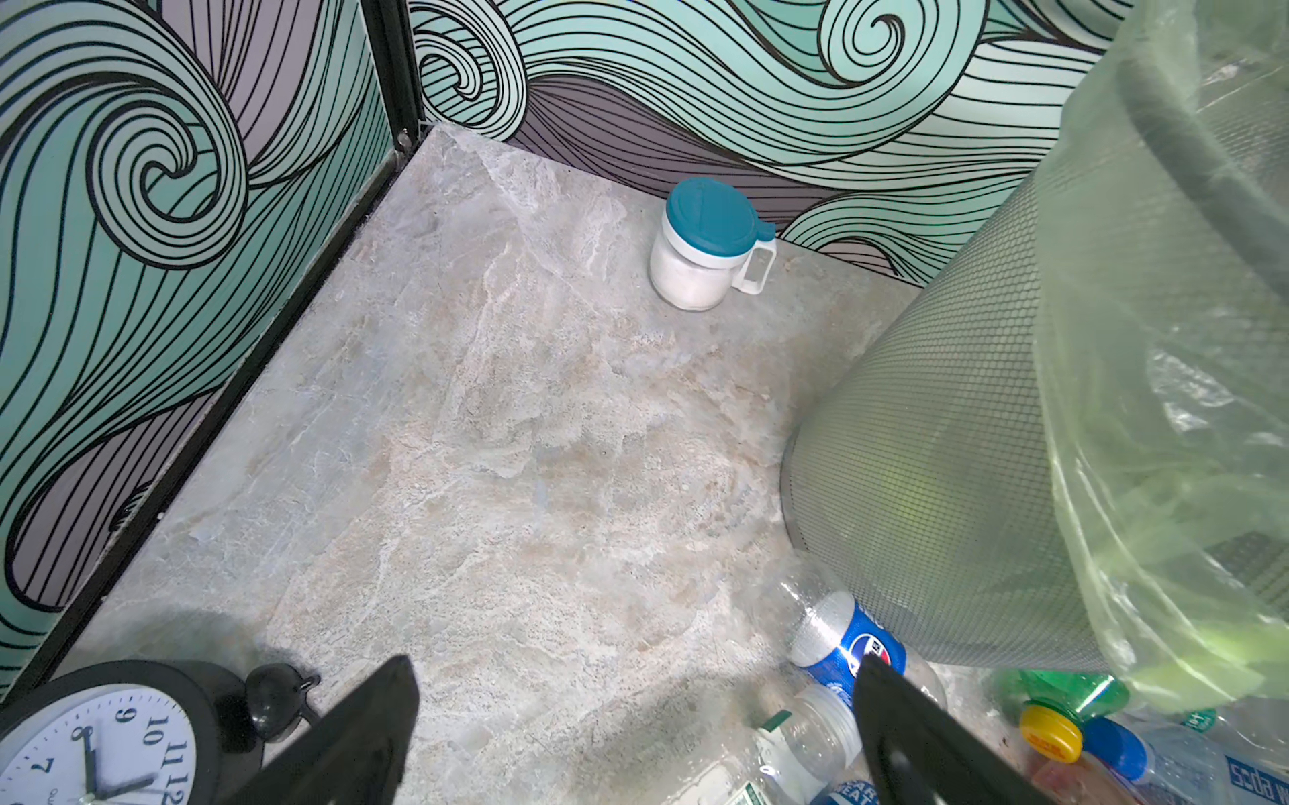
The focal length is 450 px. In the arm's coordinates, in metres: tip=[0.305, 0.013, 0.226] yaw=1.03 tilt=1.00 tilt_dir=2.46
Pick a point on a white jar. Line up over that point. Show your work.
White jar: pixel (705, 247)
Spot straight below the gripper: (557, 688)
Offset right in the image ≈ 0.094 m
Offset up in the image ≈ 0.296 m
Image right, in the arm's axes = (cos(yaw), sin(yaw)) = (cos(1.03), sin(1.03)) = (0.515, 0.857)
Image up, in the arm's axes = (-sin(yaw), cos(yaw)) = (-0.857, 0.515)
Move = offset right × image right + offset up × image up = 0.094 × (0.515, 0.857) + 0.296 × (-0.857, 0.515) = (-0.205, 0.233) m
New position = tip + move = (0.305, 0.013) + (-0.205, 0.233) = (0.100, 0.246) m
Length of the move = √((-0.205)² + 0.233²) = 0.310 m
Already lined up (within 0.02 m)? 0.310 ≥ 0.02, so no
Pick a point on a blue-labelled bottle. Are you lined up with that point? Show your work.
Blue-labelled bottle: pixel (807, 613)
Spot straight below the gripper: (557, 688)
Offset right in the image ≈ 0.149 m
Offset up in the image ≈ 0.036 m
Image right, in the arm's axes = (cos(yaw), sin(yaw)) = (cos(1.03), sin(1.03)) = (0.515, 0.857)
Image up, in the arm's axes = (-sin(yaw), cos(yaw)) = (-0.857, 0.515)
Move = offset right × image right + offset up × image up = 0.149 × (0.515, 0.857) + 0.036 × (-0.857, 0.515) = (0.046, 0.146) m
New position = tip + move = (0.305, 0.013) + (0.046, 0.146) = (0.351, 0.159) m
Length of the move = √(0.046² + 0.146²) = 0.153 m
Lined up (within 0.02 m)? 0.153 ≥ 0.02, so no
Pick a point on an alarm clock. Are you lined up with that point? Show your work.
Alarm clock: pixel (136, 730)
Spot straight below the gripper: (557, 688)
Offset right in the image ≈ -0.197 m
Offset up in the image ≈ -0.014 m
Image right, in the arm's axes = (cos(yaw), sin(yaw)) = (cos(1.03), sin(1.03)) = (0.515, 0.857)
Image up, in the arm's axes = (-sin(yaw), cos(yaw)) = (-0.857, 0.515)
Move = offset right × image right + offset up × image up = -0.197 × (0.515, 0.857) + (-0.014) × (-0.857, 0.515) = (-0.089, -0.176) m
New position = tip + move = (0.305, 0.013) + (-0.089, -0.176) = (0.216, -0.163) m
Length of the move = √((-0.089)² + (-0.176)²) = 0.197 m
Lined up (within 0.02 m)? 0.197 ≥ 0.02, so no
